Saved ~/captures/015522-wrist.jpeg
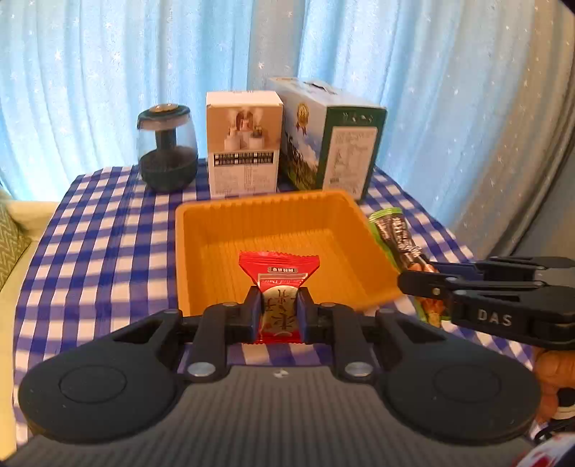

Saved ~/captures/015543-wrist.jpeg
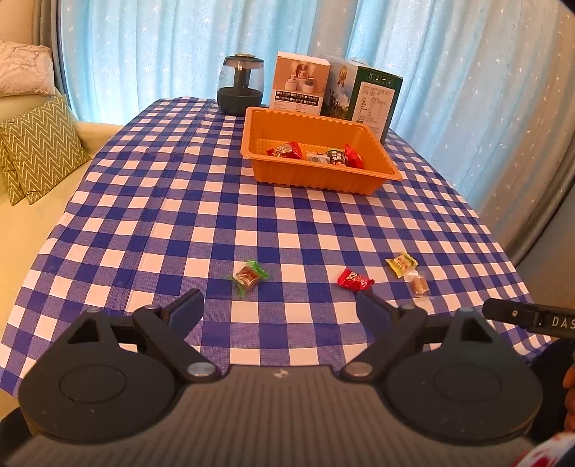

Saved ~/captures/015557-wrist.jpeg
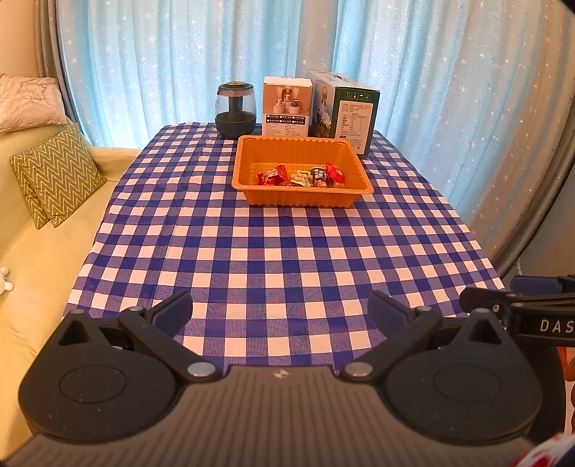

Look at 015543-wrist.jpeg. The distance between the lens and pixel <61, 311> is 21.0 cm.
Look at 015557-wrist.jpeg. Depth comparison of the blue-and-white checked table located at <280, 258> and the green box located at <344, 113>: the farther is the green box.
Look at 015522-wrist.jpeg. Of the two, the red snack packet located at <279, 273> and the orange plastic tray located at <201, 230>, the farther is the orange plastic tray.
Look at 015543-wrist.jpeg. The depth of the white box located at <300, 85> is 60.4 cm.
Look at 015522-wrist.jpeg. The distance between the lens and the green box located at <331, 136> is 40.6 cm.
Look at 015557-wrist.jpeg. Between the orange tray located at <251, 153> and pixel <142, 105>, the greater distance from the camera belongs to pixel <142, 105>.
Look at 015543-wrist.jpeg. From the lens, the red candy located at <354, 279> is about 30.1 cm away.
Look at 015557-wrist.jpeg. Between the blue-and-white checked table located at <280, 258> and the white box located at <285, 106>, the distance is 45.9 cm.
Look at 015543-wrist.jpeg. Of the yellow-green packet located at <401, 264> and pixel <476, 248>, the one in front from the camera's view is the yellow-green packet located at <401, 264>.
